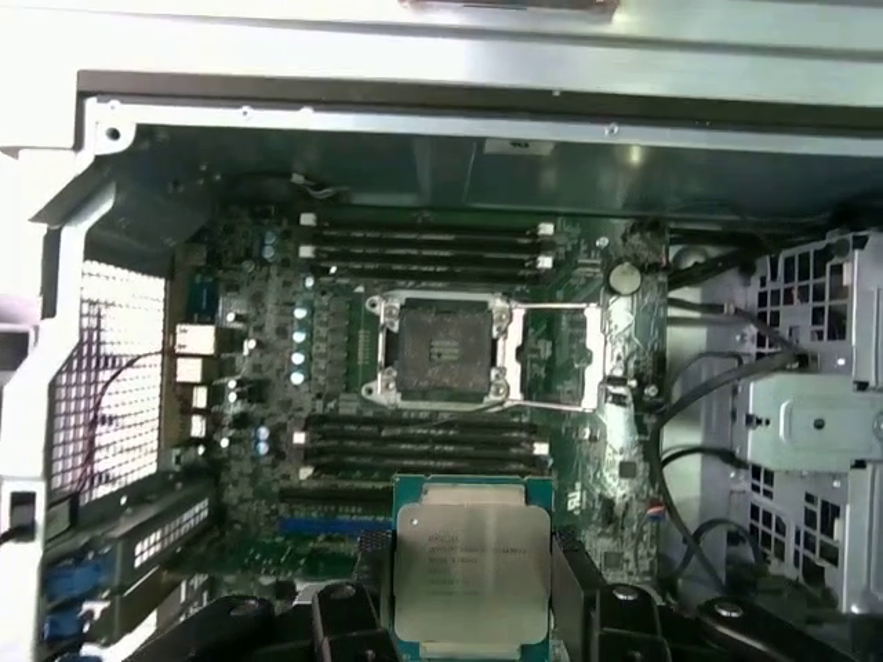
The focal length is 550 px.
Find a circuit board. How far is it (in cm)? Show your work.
Position in the image: (318, 283)
Opposite edges: (219, 391), (658, 393)
Span in pixels = √((658 − 219)² + (393 − 391)²) = 439 px
True span ≈ 28.0 cm
Distance = focal length × true span / span in pixels = 550 × 28.0 / 439 = 35.1 cm
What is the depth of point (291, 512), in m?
0.349
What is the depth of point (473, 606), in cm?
15.1
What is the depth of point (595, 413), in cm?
35.8
